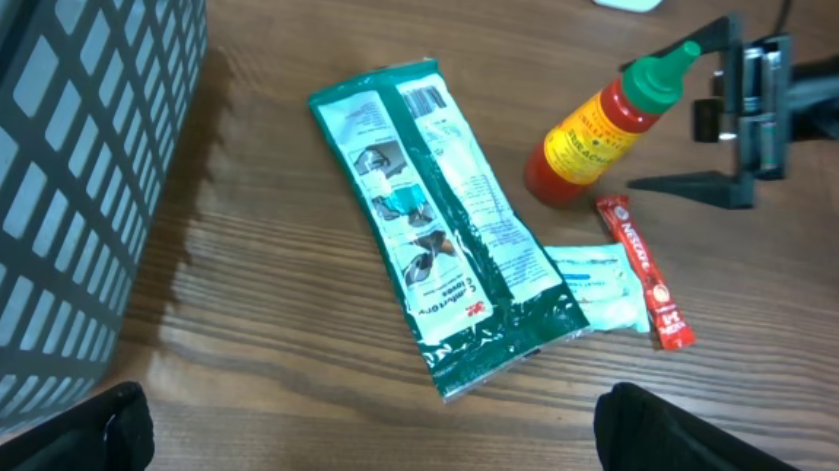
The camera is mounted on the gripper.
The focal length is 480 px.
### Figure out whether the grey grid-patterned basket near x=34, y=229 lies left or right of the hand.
Left, that's it.

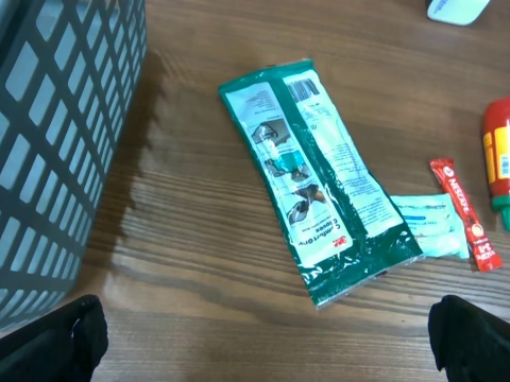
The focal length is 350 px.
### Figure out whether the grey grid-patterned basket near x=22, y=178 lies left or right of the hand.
Left, that's it.

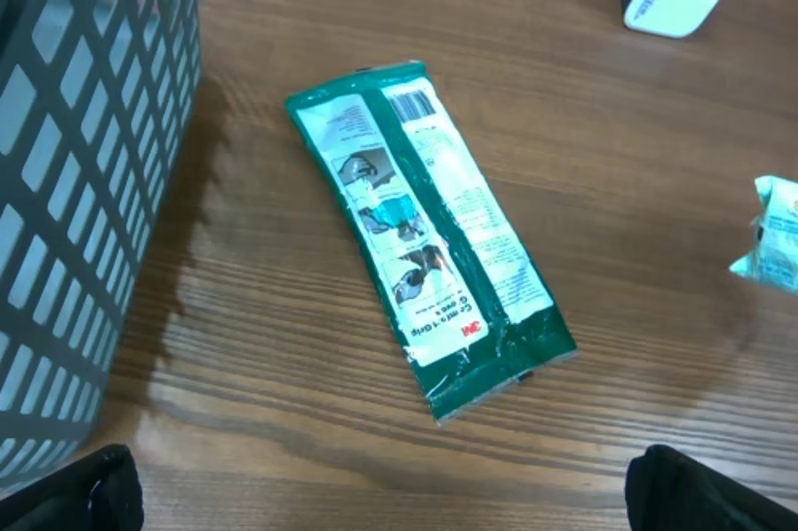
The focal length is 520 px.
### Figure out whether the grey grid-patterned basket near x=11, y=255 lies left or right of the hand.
Left, that's it.

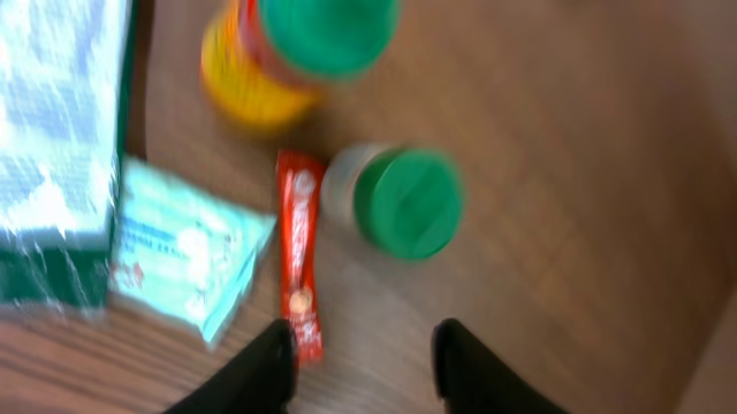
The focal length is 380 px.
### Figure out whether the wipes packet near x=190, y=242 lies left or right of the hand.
Left, that's it.

